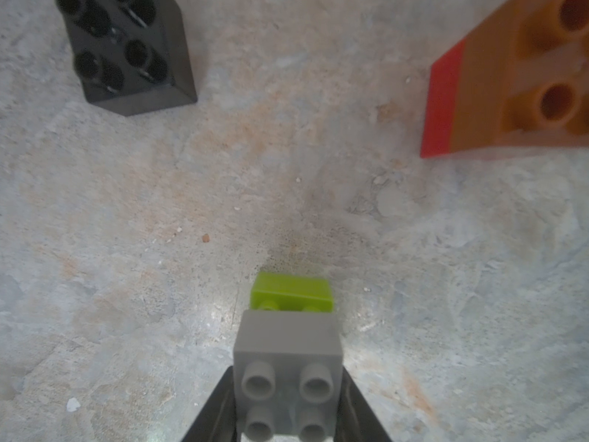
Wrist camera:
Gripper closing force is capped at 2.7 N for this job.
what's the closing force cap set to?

The closing force cap is 2.7 N.

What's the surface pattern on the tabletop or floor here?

mottled, stone-like, with brownish patches

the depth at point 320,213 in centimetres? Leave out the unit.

11.0

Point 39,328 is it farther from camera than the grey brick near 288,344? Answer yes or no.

Yes.

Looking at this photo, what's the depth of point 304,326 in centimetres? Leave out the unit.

8.1

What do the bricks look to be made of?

They look like they're made of moulded plastic.

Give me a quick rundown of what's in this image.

A wrist or gripper camera looks down at a grey brick by dark gripper fingers, with a lime green piece just behind it, a dark brick at upper left and an orange and red stack at upper right, all over a mottled grey surface.

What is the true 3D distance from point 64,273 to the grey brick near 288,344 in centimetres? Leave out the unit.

12.0

